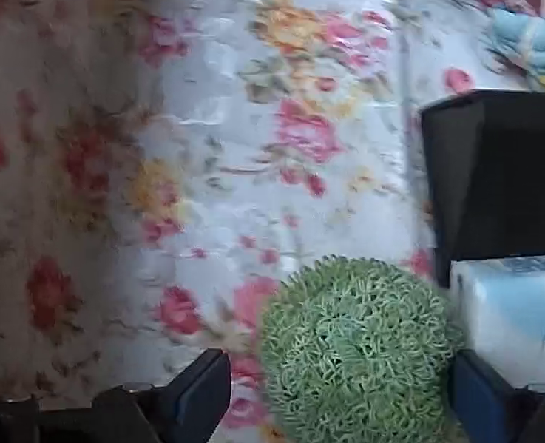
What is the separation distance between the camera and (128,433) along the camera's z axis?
0.086 m

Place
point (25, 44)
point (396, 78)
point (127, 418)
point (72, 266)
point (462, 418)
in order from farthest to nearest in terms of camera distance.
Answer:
point (396, 78) > point (72, 266) > point (25, 44) > point (462, 418) > point (127, 418)

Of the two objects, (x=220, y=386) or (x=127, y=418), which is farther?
(x=220, y=386)

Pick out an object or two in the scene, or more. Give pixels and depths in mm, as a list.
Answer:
- green ball [358,362]: 136 mm
- floral cloth [58,62]: 171 mm

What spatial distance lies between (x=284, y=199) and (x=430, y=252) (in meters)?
0.055

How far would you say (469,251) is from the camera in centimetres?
16.8

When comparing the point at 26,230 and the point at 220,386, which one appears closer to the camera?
the point at 220,386

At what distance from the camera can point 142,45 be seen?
211 millimetres

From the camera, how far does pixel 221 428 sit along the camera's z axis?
0.179 metres

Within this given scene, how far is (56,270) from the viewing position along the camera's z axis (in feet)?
0.583

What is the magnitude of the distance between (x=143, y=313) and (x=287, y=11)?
12.9 centimetres

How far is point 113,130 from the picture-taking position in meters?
0.204

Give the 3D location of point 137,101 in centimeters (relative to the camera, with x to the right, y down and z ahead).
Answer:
(-5.3, -4.6, 20.6)

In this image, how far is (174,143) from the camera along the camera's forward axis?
0.201m

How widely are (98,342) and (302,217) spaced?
85 mm

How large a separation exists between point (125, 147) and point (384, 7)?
11.7 cm

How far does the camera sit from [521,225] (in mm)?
160

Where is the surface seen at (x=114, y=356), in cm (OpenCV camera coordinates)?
(-5.6, 4.6, 18.4)
